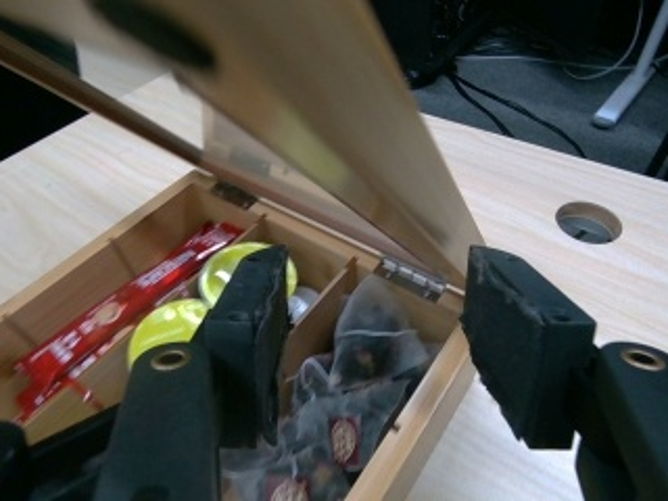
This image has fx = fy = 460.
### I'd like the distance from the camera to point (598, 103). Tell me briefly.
Roughly 163.4 cm from the viewpoint.

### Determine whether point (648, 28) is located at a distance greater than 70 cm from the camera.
yes

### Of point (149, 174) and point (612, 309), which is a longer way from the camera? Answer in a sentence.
Point (149, 174) is further away.

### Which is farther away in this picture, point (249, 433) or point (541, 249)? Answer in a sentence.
It's point (541, 249).

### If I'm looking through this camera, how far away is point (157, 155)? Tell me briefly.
Close to 47.9 cm.

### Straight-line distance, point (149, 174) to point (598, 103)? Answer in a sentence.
My estimate is 170.7 cm.

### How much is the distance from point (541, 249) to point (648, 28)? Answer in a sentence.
They're about 186.3 cm apart.

